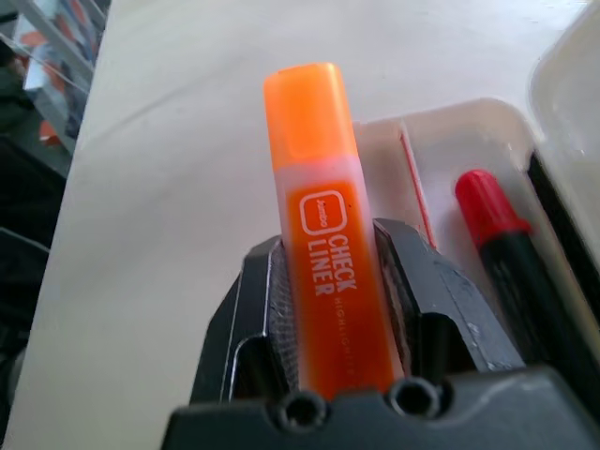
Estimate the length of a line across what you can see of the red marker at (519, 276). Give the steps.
Physical size: about 7.8 cm
Opposite edges: (468, 171), (574, 389)
Size in the image = sqrt((574 - 468)^2 + (389 - 171)^2) = 242 px
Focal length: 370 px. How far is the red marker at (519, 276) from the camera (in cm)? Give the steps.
Distance = focal length * physical size / size in the image = 370 * 7.8 / 242 = 11.9 cm
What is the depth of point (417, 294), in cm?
6.7
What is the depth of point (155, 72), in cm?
25.8
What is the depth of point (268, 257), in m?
0.086
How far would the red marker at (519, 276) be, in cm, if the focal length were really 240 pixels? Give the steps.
Distance = focal length * physical size / size in the image = 240 * 7.8 / 242 = 7.7 cm
